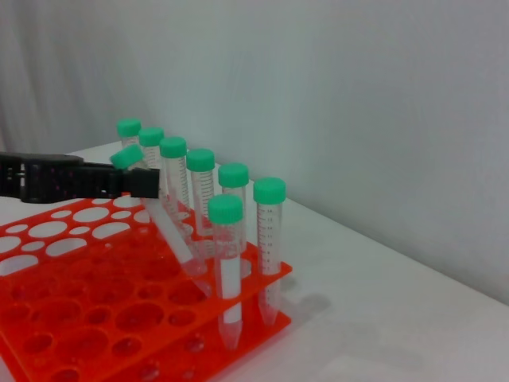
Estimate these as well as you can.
Would a 2 inches slot accommodate the green cap at pixel [225, 207] widthwise?
Yes

Checking: how far is the green cap at pixel [225, 207] from my camera right now? [inches]
Around 11.0 inches

